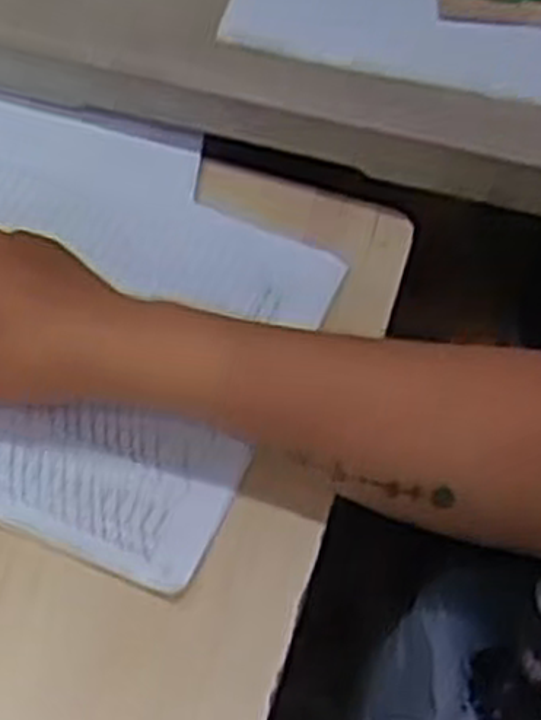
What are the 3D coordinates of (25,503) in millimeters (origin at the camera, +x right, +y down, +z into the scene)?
(-113, 66, 505)

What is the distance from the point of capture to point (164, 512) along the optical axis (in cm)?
51.2

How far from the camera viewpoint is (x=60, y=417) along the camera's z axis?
52.9 centimetres

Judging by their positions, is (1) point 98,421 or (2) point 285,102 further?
(2) point 285,102

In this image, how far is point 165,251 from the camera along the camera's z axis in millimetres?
603

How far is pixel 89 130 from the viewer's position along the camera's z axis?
64.6cm

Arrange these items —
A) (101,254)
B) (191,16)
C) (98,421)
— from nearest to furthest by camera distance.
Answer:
(98,421) < (101,254) < (191,16)

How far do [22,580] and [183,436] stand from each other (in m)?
0.105

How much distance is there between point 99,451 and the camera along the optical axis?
1.722ft

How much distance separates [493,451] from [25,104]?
340mm

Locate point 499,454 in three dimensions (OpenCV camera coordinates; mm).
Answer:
(93, 39, 469)

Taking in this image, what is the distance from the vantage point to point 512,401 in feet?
1.552

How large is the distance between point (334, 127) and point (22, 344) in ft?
0.707

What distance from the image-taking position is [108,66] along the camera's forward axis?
621 millimetres

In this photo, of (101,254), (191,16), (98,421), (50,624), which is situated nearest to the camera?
(50,624)

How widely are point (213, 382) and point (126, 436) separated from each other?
0.229 feet

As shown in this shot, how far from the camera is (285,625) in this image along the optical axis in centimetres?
48.8

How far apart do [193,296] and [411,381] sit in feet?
0.511

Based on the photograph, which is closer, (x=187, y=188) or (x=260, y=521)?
(x=260, y=521)

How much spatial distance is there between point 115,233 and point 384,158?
0.144m

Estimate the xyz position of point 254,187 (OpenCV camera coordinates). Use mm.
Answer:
(-10, -92, 635)

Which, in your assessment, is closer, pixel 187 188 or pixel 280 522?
pixel 280 522

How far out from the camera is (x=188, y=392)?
487 mm
